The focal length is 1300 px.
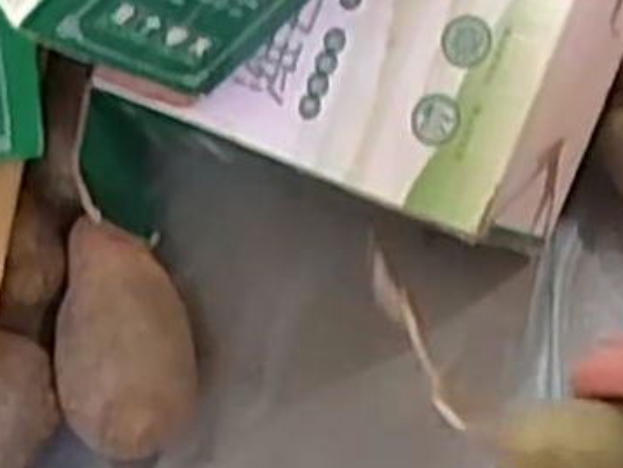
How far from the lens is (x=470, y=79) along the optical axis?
0.692 meters

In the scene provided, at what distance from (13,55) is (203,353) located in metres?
0.211

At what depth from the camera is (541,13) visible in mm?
685

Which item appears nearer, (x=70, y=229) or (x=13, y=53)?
(x=13, y=53)

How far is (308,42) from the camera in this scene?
745mm

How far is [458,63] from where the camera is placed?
70.0cm

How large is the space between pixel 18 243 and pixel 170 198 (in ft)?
0.341

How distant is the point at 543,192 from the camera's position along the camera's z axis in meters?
0.749

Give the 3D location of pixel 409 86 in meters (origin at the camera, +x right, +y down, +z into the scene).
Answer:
(0.054, -0.081, 0.713)

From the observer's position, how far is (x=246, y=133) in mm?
753

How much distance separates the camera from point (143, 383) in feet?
2.336

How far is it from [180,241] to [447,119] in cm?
21.2

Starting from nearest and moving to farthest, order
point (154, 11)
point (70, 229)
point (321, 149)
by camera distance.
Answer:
point (154, 11) → point (321, 149) → point (70, 229)

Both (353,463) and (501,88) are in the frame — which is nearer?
(501,88)

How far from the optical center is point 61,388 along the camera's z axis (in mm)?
720

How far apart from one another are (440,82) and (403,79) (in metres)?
0.022

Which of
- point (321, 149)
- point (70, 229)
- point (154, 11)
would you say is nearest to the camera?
point (154, 11)

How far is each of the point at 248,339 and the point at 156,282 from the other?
0.066 metres

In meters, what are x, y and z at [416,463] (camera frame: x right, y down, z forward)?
(0.061, 0.133, 0.754)

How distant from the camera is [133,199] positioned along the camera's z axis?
2.732 feet

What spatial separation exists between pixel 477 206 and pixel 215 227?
8.07 inches

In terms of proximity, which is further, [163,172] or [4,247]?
[163,172]

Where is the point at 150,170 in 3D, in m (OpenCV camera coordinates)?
(-0.103, -0.041, 0.841)
